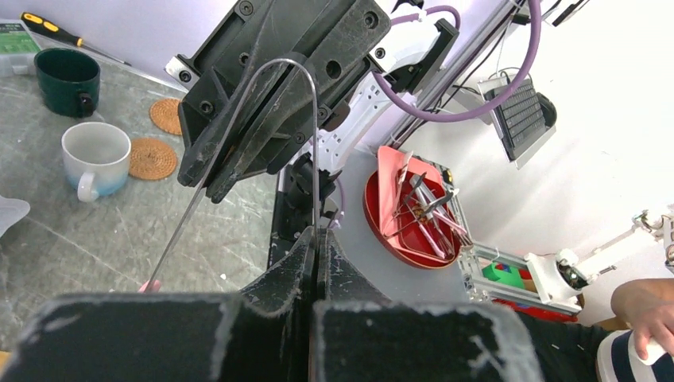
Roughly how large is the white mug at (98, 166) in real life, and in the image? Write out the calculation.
True size ≈ 11.5 cm
Edge pixels: (94, 122), (101, 195)
Apparent size = sqrt((101 - 94)^2 + (195 - 122)^2) = 73 px
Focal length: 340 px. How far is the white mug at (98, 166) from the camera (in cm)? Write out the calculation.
Distance = focal length * true size / apparent size = 340 * 11.5 / 73 = 53.6 cm
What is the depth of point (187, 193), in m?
0.64
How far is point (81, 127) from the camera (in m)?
0.52
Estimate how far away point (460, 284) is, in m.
0.85
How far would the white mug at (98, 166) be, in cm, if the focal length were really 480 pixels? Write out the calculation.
Distance = focal length * true size / apparent size = 480 * 11.5 / 73 = 75.6 cm
